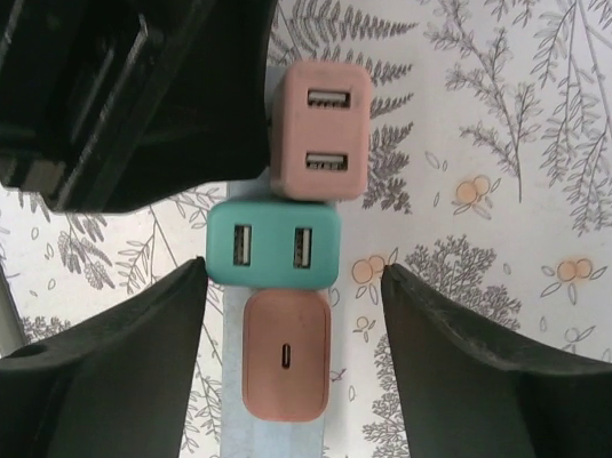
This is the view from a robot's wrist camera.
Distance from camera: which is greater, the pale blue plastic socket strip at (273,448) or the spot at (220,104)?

the pale blue plastic socket strip at (273,448)

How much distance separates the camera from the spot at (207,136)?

about 13.4 centimetres

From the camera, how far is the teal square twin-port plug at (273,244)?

about 13.3 centimetres

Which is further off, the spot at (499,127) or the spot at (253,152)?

the spot at (499,127)

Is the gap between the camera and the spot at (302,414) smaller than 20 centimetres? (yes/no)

yes

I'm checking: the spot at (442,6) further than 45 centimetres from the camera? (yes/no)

no

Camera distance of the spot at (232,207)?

about 13.3 centimetres

